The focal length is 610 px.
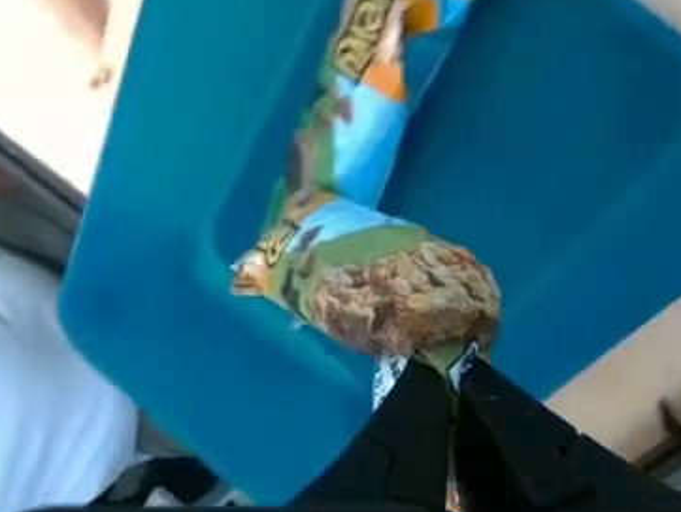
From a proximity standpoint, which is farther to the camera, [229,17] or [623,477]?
[229,17]

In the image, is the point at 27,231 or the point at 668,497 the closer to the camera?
the point at 668,497

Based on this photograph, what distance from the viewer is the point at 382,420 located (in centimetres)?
7.7

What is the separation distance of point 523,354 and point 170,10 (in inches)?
5.96

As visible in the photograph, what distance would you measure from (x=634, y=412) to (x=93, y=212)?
0.607 ft

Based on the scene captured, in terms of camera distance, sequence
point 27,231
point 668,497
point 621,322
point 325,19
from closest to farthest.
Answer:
point 668,497
point 621,322
point 325,19
point 27,231

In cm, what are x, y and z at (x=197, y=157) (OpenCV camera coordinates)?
(-5.0, -3.4, 22.0)

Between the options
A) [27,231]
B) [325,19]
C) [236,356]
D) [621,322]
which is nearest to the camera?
[621,322]

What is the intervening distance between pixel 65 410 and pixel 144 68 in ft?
2.039

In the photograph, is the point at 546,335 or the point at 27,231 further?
the point at 27,231

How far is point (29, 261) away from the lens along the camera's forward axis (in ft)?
2.383

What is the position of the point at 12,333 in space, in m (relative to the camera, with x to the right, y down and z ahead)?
(-0.359, 0.085, 0.694)

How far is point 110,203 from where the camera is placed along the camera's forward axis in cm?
19.0

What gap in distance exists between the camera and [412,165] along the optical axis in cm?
19.9

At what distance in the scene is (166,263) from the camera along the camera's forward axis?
24.8cm

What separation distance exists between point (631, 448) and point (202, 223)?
181 mm

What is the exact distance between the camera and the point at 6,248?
72.2 cm

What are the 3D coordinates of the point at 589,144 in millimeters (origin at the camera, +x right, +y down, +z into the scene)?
(71, -32, 169)

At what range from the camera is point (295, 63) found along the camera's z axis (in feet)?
0.666

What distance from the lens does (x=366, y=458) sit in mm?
67

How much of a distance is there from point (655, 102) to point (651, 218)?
33mm

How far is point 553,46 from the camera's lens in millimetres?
163
